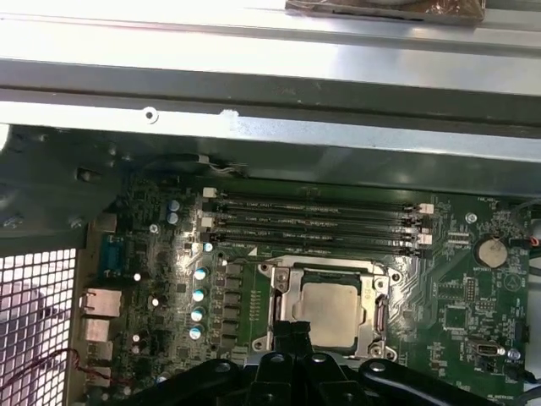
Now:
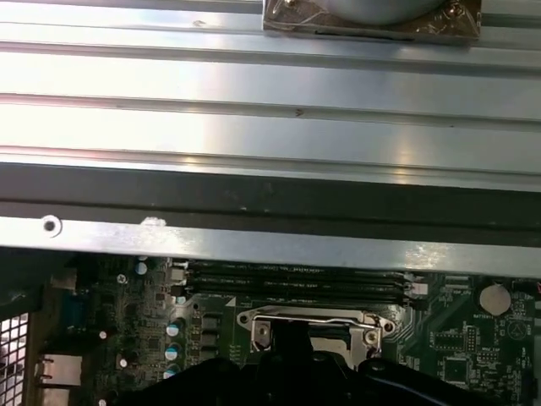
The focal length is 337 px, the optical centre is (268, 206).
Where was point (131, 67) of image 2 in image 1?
[163, 40]
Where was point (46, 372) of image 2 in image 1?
[89, 304]
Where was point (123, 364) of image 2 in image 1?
[155, 303]
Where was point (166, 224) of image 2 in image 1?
[239, 115]
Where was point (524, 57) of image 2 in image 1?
[525, 38]
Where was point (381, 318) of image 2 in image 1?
[389, 268]
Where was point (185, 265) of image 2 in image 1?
[213, 215]
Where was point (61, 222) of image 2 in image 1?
[157, 112]
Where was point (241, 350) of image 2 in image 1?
[261, 295]
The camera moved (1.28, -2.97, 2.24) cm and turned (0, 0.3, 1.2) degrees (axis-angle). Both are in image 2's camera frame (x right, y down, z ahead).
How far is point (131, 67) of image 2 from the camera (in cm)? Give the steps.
In image 1: (163, 40)
Lens distortion: small
Corrected for the turn = (163, 40) rotated by (0, -0.3, -1.2) degrees = (158, 42)
Disparity in x = 158 - 131 = 27 px
Pixels from centre = 158 - 268 = -110 px
Depth = (focal length × move right - pixels from centre × move ahead) / disparity = (337 × 1.28 - (-110) × 2.24) / 27 = (431.36 - (-246.4)) / 27 = 677.76 / 27 = 25.1 cm
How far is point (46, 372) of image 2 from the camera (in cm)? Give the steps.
In image 1: (89, 304)
Lens distortion: small
Corrected for the turn = (89, 304) rotated by (0, -0.3, -1.2) degrees = (89, 308)
Disparity in y = 308 - 372 = -64 px
Pixels from centre = 308 - 206 = 102 px
Depth = (focal length × move down - pixels from centre × move ahead) / disparity = (337 × (-2.97) - 102 × 2.24) / (-64) = (-1000.89 - 228.48) / (-64) = -1229.37 / (-64) = 19.2 cm
